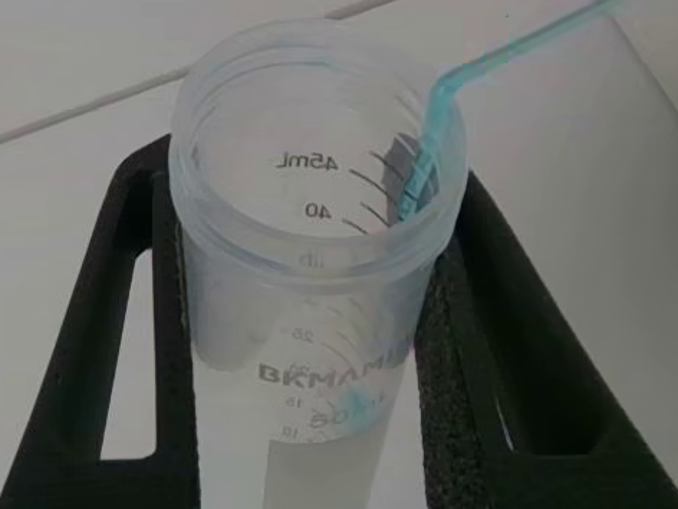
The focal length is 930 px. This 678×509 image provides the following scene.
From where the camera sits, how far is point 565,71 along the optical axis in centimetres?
40.2

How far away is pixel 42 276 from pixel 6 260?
1.8 cm

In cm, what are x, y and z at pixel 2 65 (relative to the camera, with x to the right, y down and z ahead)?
(-15.3, -8.5, 40.1)

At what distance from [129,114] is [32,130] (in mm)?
45

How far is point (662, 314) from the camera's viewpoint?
0.36 metres

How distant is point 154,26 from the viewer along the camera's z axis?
0.41 metres

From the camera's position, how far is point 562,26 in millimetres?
409

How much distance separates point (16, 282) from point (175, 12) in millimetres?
141

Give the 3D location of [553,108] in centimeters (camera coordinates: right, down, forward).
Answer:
(8.7, -6.1, 39.5)

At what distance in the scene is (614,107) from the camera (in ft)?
1.30

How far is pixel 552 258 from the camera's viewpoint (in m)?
0.37

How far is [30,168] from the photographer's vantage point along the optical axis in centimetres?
38.3

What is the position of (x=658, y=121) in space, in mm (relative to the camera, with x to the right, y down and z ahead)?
(128, -55, 393)

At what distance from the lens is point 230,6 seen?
40.9 centimetres

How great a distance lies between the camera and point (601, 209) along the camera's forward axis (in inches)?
14.86
